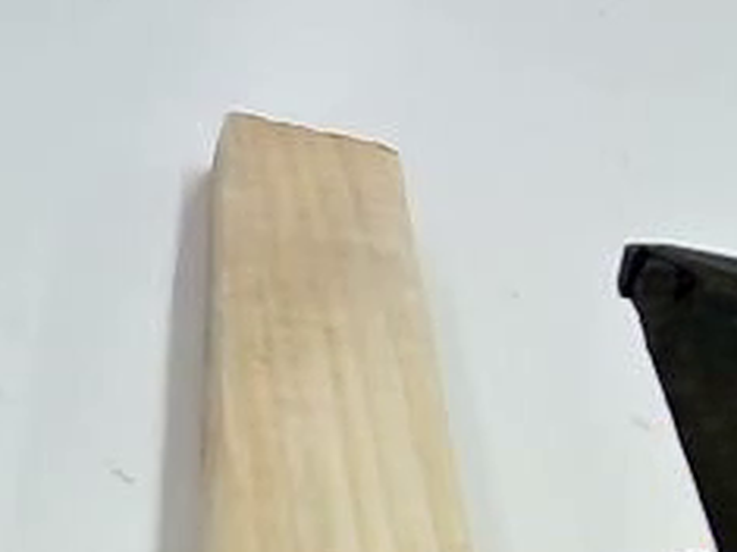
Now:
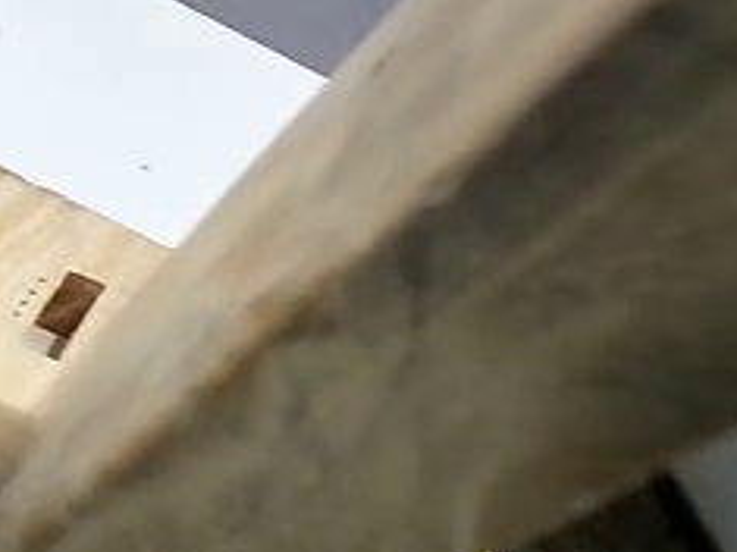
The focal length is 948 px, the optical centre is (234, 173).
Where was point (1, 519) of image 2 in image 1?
out of view
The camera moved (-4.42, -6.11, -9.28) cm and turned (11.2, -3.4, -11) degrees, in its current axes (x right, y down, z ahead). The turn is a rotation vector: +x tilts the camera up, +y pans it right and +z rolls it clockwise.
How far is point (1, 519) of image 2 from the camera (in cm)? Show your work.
In image 1: out of view, so can't triangulate
Depth ≈ 7.9 cm
